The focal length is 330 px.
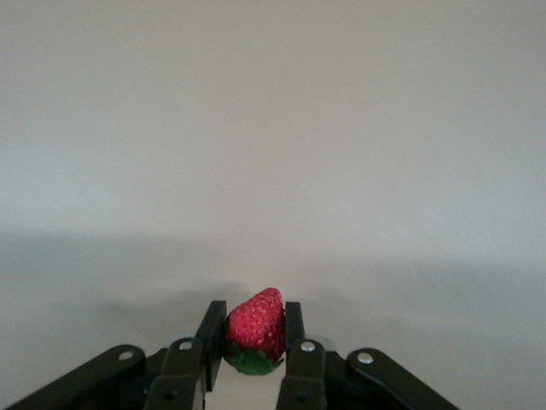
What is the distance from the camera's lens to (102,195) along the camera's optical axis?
0.207 m

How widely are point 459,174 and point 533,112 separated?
0.070 meters

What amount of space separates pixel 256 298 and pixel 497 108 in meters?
0.208

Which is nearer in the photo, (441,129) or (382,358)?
(382,358)

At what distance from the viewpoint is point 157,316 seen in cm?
20.1

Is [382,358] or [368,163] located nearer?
[382,358]

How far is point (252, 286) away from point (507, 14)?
0.257 m

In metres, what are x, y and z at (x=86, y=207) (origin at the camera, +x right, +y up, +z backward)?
(-0.119, 0.001, -0.206)

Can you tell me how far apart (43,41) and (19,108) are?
0.047 m

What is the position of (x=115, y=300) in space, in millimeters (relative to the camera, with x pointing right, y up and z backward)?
(-98, -56, -201)

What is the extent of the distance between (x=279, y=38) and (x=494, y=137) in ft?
0.525

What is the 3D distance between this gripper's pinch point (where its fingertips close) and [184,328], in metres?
0.060

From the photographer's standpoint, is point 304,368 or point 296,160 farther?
point 296,160

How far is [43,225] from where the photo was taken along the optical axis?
20.4 centimetres

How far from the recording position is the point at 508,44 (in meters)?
0.229

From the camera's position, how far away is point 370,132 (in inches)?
8.60

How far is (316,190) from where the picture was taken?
0.213m

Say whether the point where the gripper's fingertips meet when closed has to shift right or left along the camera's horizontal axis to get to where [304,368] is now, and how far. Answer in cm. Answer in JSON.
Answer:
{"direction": "right", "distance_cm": 2.0}

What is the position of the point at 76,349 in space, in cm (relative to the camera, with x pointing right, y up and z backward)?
(-12.0, -8.5, -19.8)

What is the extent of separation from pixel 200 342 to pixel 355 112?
0.559 feet

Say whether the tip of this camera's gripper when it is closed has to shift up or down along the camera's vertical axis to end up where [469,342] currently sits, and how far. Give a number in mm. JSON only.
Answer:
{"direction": "down", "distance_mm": 23}

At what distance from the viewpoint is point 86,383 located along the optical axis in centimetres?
9.5

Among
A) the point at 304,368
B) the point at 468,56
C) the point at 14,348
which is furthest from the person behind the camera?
the point at 468,56

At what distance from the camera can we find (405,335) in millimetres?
207

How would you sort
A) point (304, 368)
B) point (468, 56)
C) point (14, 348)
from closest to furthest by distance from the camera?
1. point (304, 368)
2. point (14, 348)
3. point (468, 56)

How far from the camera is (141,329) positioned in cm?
20.0

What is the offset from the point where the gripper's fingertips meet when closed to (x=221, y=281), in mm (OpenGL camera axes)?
(-23, 17, -41)
